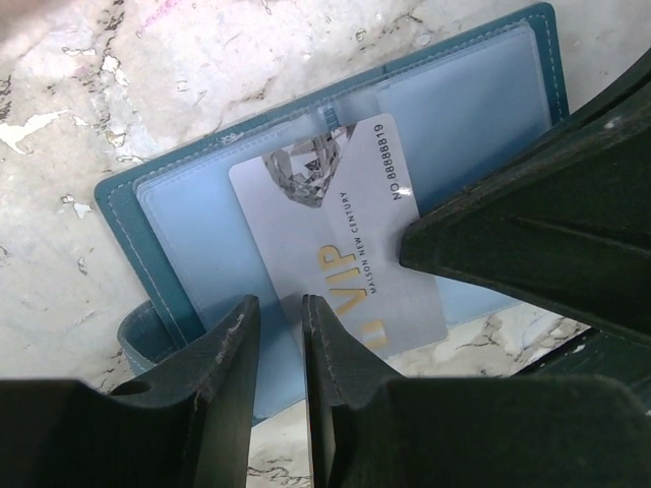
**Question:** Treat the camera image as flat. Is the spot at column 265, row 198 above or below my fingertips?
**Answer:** above

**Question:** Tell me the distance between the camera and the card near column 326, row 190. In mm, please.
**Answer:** approx. 143 millimeters

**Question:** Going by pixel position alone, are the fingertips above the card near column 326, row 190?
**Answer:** no

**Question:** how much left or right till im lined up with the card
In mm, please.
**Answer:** 14 millimeters to the right

